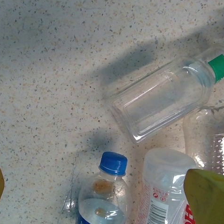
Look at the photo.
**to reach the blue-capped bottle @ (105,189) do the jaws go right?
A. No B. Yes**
B.

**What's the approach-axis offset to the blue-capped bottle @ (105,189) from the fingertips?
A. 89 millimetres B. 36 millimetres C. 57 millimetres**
A.

